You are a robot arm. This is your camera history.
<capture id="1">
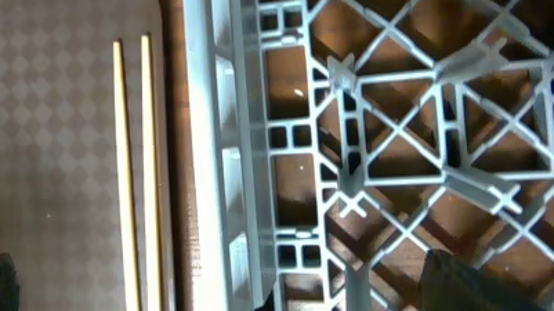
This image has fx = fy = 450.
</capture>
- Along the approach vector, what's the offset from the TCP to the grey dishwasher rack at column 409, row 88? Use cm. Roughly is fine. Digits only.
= 16
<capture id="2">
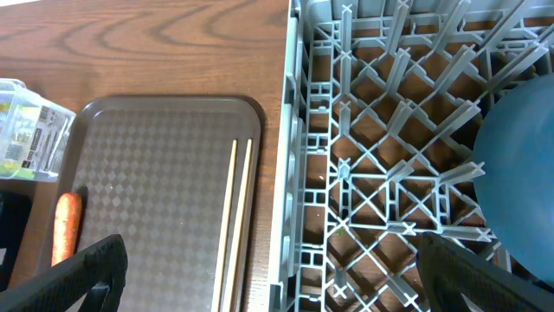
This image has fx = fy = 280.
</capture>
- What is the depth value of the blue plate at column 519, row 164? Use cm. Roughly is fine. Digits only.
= 22
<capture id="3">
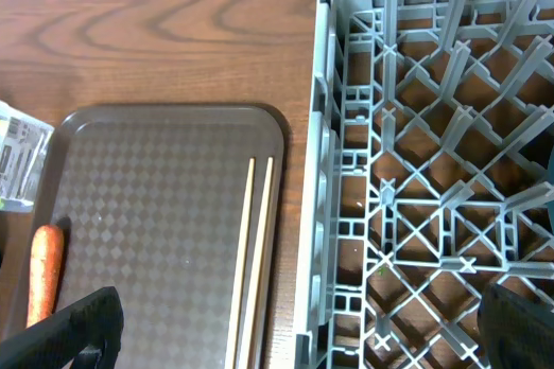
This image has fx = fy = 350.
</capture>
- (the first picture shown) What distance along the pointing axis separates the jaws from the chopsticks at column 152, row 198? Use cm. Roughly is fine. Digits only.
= 17
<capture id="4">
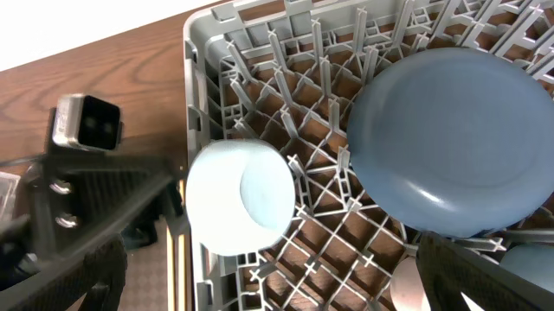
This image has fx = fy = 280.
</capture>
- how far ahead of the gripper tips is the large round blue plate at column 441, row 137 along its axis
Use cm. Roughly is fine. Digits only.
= 17
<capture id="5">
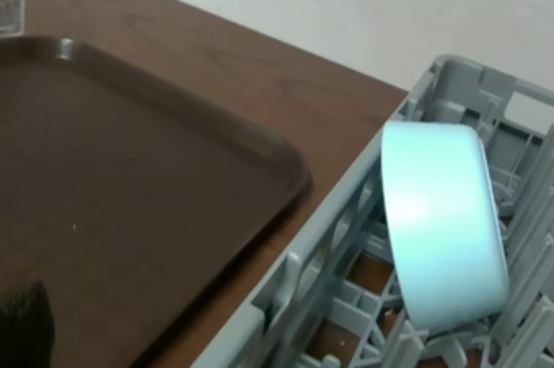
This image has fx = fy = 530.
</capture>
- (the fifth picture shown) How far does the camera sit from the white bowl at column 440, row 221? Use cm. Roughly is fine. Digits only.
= 24
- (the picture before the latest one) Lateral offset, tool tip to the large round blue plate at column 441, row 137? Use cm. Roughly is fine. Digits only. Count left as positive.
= -15
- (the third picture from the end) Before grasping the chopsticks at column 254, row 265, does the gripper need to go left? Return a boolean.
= true
